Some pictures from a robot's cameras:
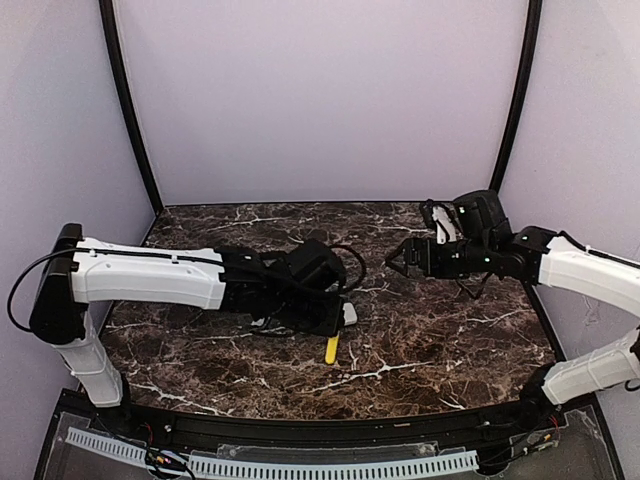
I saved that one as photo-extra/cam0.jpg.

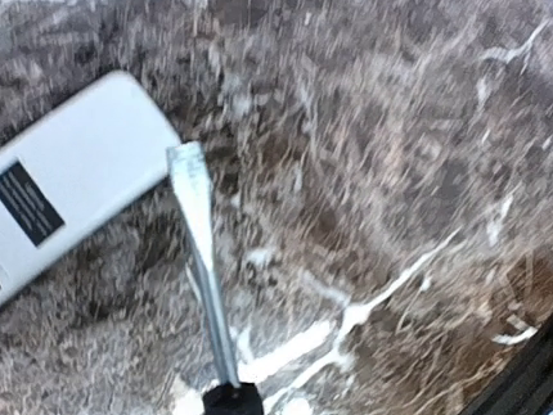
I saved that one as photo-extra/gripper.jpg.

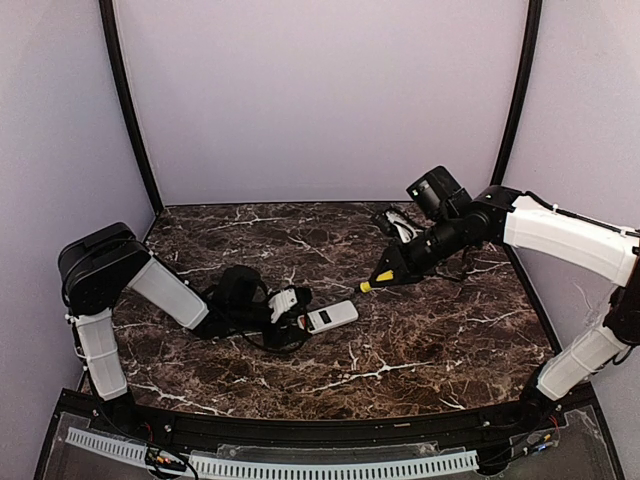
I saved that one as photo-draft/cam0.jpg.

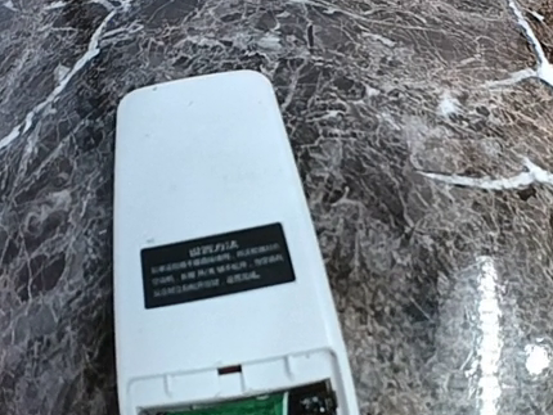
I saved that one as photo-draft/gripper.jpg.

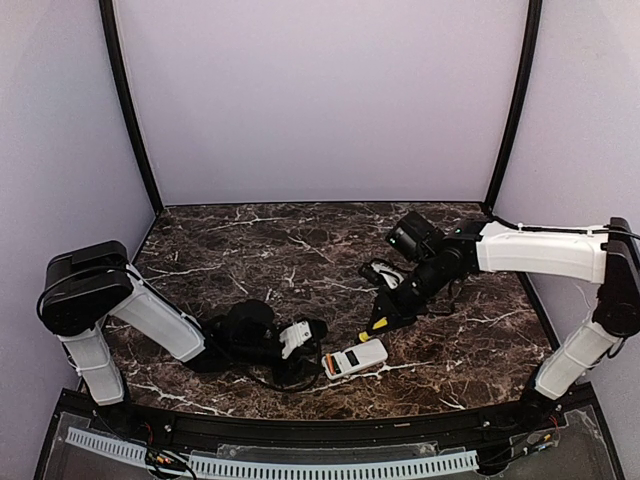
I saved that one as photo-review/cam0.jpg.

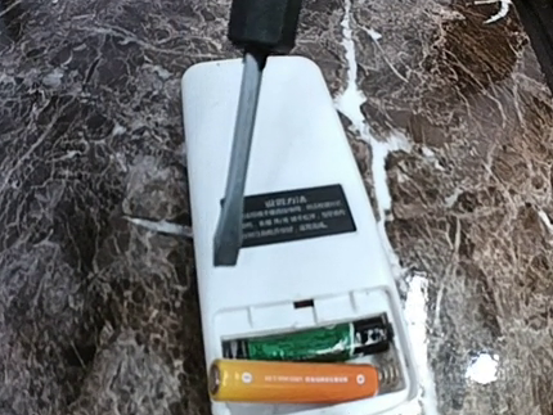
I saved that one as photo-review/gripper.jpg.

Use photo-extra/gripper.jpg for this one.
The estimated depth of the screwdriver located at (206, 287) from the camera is 8.5 centimetres.
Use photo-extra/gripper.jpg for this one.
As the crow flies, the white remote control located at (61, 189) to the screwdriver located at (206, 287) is 12.0 centimetres.
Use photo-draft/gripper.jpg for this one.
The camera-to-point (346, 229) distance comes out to 13.2 centimetres.
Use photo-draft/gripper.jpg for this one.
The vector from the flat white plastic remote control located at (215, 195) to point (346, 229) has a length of 4.2 centimetres.
